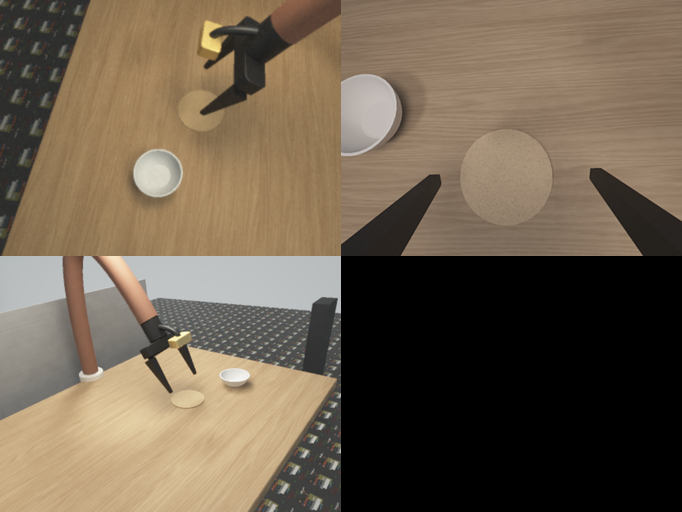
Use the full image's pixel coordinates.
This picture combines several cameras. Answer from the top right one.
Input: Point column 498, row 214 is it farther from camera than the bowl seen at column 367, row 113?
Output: Nope
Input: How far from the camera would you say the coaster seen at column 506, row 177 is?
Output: 17.7 cm
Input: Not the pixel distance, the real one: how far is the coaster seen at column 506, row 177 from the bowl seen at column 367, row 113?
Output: 19.7 cm
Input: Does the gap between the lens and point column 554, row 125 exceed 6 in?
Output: Yep
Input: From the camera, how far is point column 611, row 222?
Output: 16.3 cm
